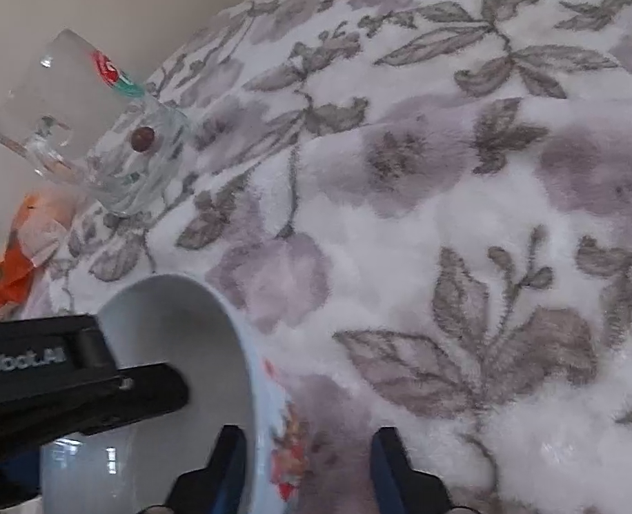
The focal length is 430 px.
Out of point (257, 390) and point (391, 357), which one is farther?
point (391, 357)

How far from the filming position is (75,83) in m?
0.194

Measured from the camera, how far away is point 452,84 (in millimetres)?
164

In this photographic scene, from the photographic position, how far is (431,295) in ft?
0.430

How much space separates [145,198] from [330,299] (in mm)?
162

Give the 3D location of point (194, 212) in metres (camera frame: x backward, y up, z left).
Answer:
(-0.208, 0.023, 0.061)

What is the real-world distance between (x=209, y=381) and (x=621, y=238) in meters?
0.143

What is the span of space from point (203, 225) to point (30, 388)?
140 millimetres

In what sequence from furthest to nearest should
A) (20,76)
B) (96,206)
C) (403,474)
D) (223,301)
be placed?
1. (20,76)
2. (96,206)
3. (223,301)
4. (403,474)

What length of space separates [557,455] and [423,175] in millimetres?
104

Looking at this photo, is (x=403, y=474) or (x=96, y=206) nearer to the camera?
(x=403, y=474)

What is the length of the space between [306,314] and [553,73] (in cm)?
13.9

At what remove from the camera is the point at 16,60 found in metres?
0.324

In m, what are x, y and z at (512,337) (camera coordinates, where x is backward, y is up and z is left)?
(-0.111, -0.021, -0.057)

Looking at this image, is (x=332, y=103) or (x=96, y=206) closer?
(x=332, y=103)

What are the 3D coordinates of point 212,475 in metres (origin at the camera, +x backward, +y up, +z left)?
(-0.085, -0.049, 0.024)

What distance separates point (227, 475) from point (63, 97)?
0.209 meters

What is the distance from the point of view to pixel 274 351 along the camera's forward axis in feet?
0.508

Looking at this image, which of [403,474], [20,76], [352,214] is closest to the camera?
[403,474]

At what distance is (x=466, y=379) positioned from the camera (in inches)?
4.45

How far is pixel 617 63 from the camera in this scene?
0.414 feet

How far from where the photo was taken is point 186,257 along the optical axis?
0.205m

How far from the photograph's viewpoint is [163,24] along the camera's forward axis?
370 mm
